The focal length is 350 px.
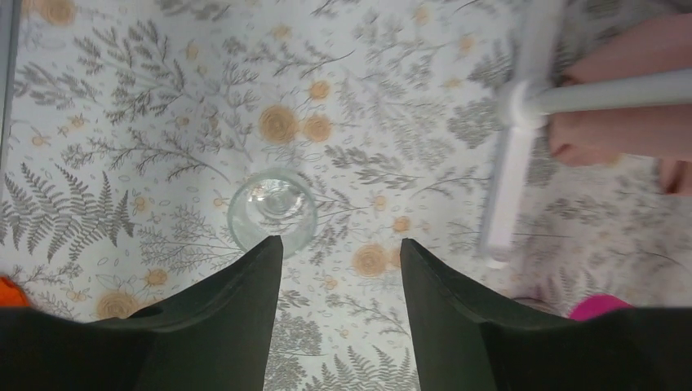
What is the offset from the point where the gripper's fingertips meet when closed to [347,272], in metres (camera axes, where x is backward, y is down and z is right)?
(-0.254, 0.066, 0.002)

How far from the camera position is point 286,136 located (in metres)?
0.367

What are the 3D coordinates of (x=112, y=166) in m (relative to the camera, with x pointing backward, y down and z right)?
(-0.349, -0.033, -0.237)

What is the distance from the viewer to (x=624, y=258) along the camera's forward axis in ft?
1.491

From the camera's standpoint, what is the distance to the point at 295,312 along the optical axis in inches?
15.89

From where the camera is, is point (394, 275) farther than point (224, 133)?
Yes

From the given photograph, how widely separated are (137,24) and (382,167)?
0.912 ft

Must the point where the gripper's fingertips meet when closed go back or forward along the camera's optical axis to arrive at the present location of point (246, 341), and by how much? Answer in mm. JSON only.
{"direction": "back", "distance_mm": 55}

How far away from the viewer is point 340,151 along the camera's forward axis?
1.240 feet

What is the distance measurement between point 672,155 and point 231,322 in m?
0.320

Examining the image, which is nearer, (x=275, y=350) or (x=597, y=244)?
(x=275, y=350)

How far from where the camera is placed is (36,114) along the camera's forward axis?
1.087 feet

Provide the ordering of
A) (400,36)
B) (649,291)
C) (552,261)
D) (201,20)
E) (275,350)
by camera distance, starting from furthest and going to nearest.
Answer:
(649,291) > (552,261) > (275,350) > (400,36) > (201,20)

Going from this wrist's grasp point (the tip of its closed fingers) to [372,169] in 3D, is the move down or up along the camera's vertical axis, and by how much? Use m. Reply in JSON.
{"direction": "up", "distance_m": 0.051}

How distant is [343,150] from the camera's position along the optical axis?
1.240 feet

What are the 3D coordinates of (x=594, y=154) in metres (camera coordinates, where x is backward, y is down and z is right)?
(-0.389, -0.050, 0.276)

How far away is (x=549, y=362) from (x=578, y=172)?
0.455m

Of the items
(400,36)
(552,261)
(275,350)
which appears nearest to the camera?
(400,36)

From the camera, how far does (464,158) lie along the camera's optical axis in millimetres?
399

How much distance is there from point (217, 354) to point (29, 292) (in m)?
0.420

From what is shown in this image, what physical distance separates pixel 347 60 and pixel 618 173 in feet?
1.183

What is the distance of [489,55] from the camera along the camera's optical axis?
0.382 metres

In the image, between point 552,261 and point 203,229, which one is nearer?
point 203,229

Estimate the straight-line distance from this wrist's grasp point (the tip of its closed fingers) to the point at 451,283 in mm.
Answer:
63

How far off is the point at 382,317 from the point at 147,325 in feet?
1.269

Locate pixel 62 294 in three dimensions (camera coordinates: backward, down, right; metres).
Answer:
(-0.364, 0.100, -0.300)

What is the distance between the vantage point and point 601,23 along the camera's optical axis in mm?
394
